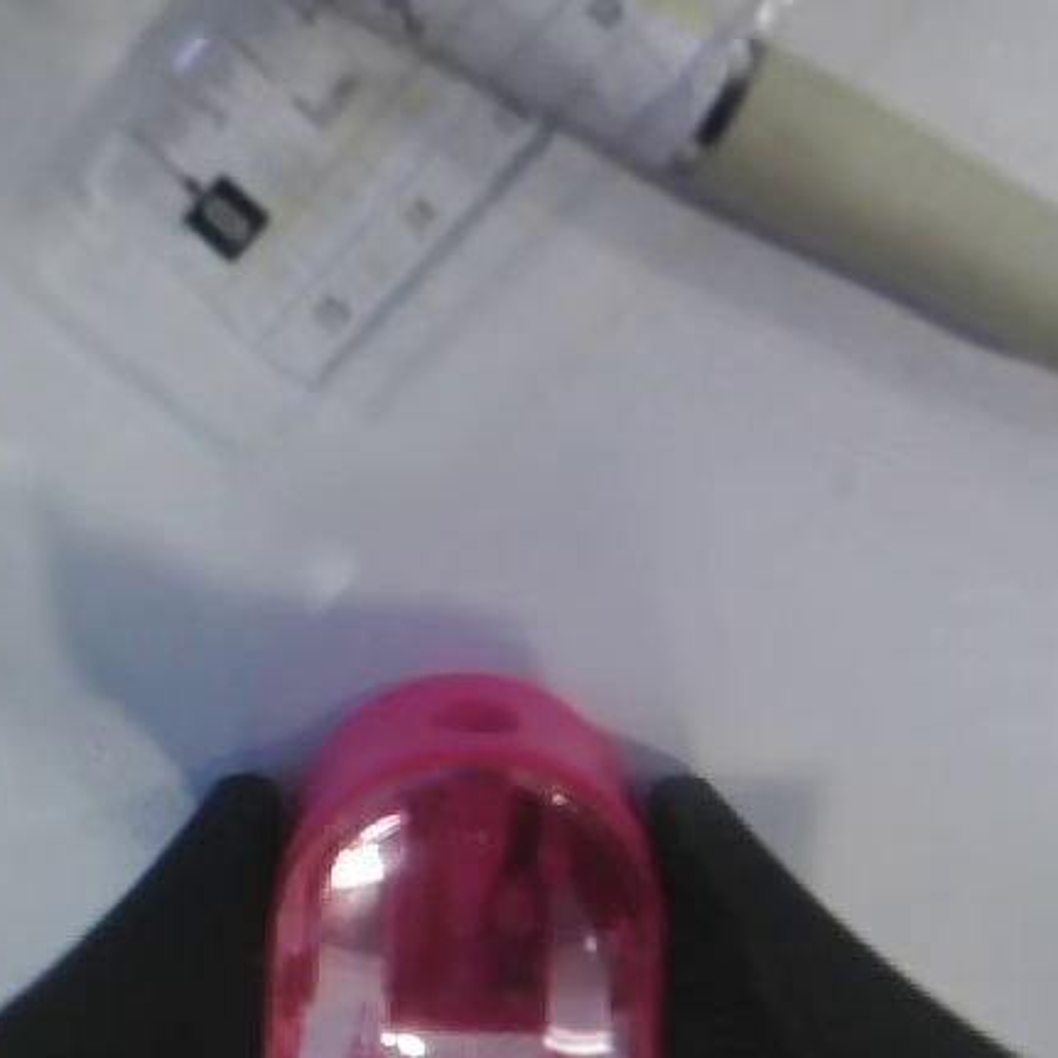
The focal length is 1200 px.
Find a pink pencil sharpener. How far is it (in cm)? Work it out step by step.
Position in the image: (470, 931)
Endpoints: (281, 893), (661, 906)
Apparent span = sqrt((661 - 281)^2 + (906 - 893)^2) = 380 px
Physical span: about 3.3 cm
Depth = focal length * physical span / apparent span = 1200 * 3.3 / 380 = 10.4 cm
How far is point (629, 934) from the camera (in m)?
0.104
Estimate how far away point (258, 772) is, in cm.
12.0
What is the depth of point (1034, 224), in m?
0.093
